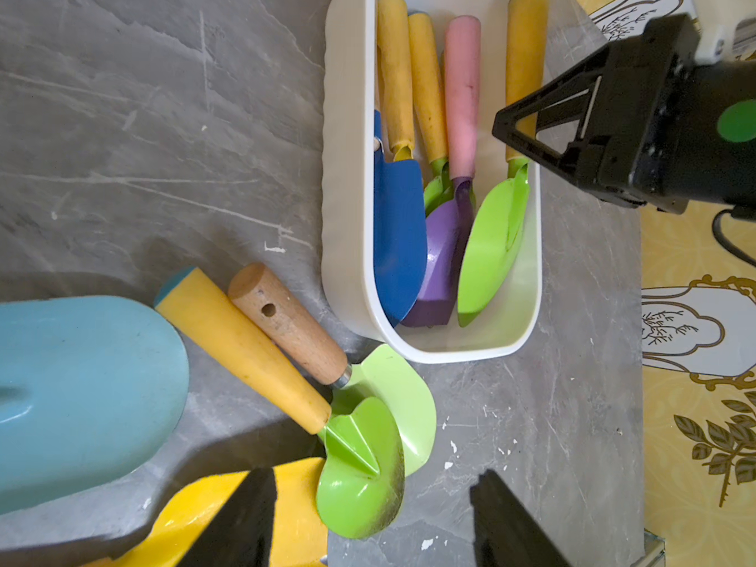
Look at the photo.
If I draw an arrow from the green shovel @ (489, 249) to the gripper, does it point right or left?
A: left
B: right
Answer: A
Which way should the gripper move sideways to bump into the purple shovel @ (446, 255), left or right, from the camera's view?
A: right
B: left
Answer: A
A curtain drawn sideways across the camera's view hides the yellow shovel @ (297, 504) sooner than the green shovel @ (489, 249). Was it drawn from the left or right?
A: right
B: left
Answer: B
So that the arms' paths don't cross, which object should the right-hand arm in the image handle, the wood-handled trowel @ (291, 325) or the light blue scoop @ (49, 395)?
A: the light blue scoop
B: the wood-handled trowel
Answer: B
